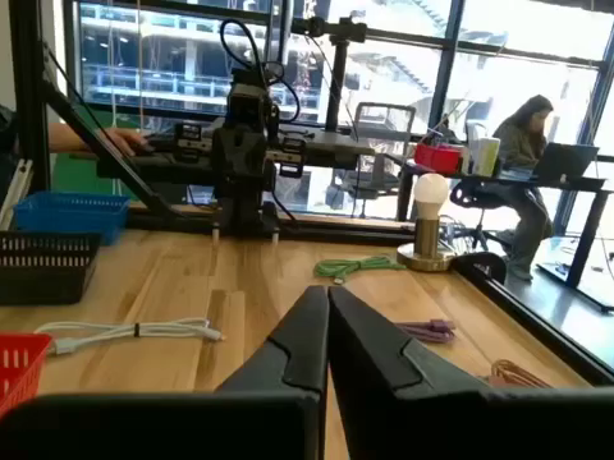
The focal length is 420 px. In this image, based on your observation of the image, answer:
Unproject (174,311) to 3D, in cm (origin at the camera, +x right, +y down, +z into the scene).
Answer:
(-15.5, 9.5, 47.9)

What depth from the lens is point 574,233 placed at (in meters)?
3.570

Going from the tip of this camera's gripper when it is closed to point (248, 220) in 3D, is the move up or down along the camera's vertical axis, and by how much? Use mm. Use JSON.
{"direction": "up", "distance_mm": 36}

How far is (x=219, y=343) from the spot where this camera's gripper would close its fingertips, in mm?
351

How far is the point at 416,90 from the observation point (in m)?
3.252

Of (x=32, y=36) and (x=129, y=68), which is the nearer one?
(x=32, y=36)

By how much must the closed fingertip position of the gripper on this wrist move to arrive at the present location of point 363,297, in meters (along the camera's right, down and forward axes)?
(0.072, 0.074, 0.472)

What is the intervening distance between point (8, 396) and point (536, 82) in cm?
395.2

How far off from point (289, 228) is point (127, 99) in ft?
8.890

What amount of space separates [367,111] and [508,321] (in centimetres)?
275.3

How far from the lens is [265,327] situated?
0.471 meters

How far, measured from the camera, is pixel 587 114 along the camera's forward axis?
11.570 feet

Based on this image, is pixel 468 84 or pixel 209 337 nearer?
pixel 209 337

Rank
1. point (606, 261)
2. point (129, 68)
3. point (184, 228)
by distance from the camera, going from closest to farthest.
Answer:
point (184, 228) < point (129, 68) < point (606, 261)

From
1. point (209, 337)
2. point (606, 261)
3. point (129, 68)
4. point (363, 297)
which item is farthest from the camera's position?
point (606, 261)

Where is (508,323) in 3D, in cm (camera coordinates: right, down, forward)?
(26.5, 12.4, 55.4)

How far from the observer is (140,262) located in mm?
594

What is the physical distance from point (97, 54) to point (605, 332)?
3.754 meters

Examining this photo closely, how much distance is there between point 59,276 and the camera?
1.433ft

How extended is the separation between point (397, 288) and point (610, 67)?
386.1cm

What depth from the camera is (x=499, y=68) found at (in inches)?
130.68

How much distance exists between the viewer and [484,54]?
326.9 cm

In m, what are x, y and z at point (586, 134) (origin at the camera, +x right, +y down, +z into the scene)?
(2.357, -0.805, 3.576)

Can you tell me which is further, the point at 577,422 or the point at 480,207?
the point at 480,207

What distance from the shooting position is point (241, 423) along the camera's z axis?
0.035 metres

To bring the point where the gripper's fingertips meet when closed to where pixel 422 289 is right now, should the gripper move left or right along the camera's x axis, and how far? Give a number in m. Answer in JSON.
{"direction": "right", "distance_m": 0.167}

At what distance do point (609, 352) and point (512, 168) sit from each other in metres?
1.180
